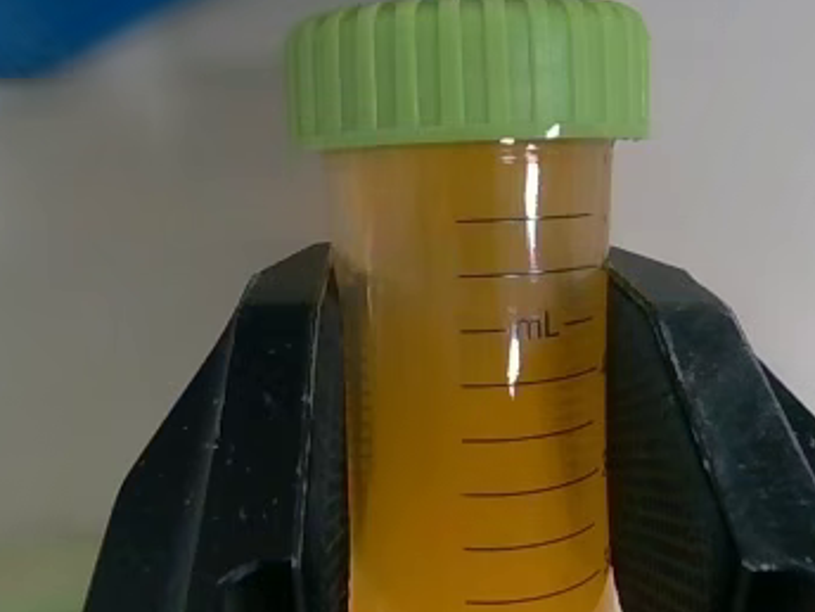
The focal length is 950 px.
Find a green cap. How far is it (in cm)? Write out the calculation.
Location: (441, 67)
Edges: (290, 75), (647, 62)
Size in the image = sqrt((647 - 290)**2 + (75 - 62)**2) = 357 px
Real size ~ 3.2 cm
Distance from the camera = focal length * real size / size in the image = 950 * 3.2 / 357 = 8.5 cm
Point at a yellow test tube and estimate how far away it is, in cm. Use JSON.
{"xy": [467, 115], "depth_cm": 7.8}
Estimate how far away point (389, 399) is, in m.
0.083
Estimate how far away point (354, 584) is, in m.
0.088
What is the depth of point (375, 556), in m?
0.086
